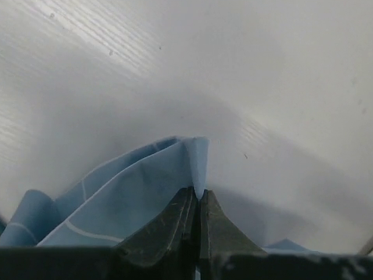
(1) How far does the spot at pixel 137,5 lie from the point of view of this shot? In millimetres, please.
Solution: 277
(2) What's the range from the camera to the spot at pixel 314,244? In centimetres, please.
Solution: 42.3
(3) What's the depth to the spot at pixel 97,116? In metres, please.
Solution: 0.289
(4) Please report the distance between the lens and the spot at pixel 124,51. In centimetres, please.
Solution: 28.3
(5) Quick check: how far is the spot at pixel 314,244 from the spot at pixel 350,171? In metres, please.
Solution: 0.117
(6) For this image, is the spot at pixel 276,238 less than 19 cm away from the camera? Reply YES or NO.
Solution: NO
